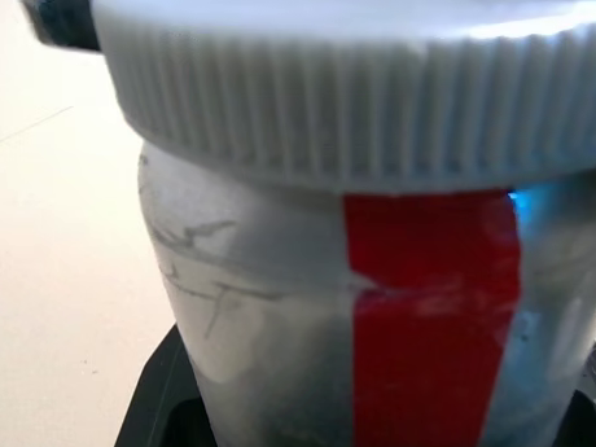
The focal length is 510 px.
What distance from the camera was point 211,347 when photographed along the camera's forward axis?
0.218 ft

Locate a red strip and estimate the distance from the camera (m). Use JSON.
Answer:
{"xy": [434, 318], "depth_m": 0.055}

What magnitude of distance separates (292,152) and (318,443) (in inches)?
1.50

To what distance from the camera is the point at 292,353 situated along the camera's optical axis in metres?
0.060

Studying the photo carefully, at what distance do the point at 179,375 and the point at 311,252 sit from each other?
4.4cm

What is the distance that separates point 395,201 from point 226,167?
1.8 cm

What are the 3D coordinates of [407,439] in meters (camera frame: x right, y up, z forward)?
(0.014, -0.027, 0.062)

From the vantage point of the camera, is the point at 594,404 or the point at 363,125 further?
the point at 594,404

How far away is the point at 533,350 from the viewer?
2.30 inches

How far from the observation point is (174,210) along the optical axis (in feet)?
0.201

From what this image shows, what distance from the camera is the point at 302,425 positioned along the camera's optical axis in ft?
0.211

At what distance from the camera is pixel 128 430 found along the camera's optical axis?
0.077 m

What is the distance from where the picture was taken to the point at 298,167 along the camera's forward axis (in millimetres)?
52

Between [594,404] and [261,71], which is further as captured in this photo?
[594,404]

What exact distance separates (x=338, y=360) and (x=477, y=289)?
0.058ft

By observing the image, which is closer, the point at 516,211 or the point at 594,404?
the point at 516,211

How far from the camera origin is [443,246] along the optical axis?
0.174 feet

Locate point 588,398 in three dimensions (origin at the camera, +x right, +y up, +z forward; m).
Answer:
(0.044, -0.027, 0.073)
